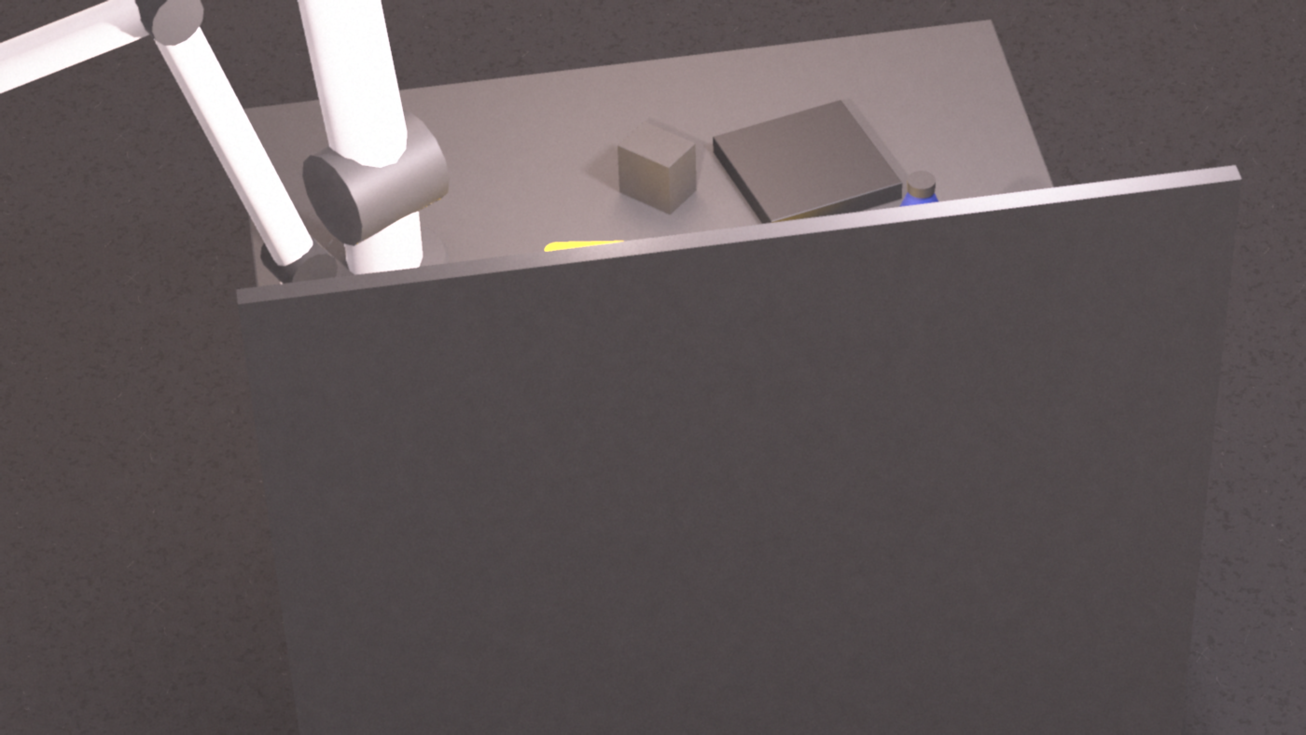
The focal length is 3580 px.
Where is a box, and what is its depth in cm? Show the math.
Position in the image: (657, 168)
Edges: (617, 150), (696, 185)
Size in pixels = sqrt((696 - 617)^2 + (185 - 150)^2) = 86 px
True size ≈ 9.7 cm
Depth = focal length * true size / size in pixels = 3580 * 9.7 / 86 = 403.8 cm
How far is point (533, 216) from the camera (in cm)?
398.6
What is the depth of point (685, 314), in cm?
325.7
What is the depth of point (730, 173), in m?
4.017
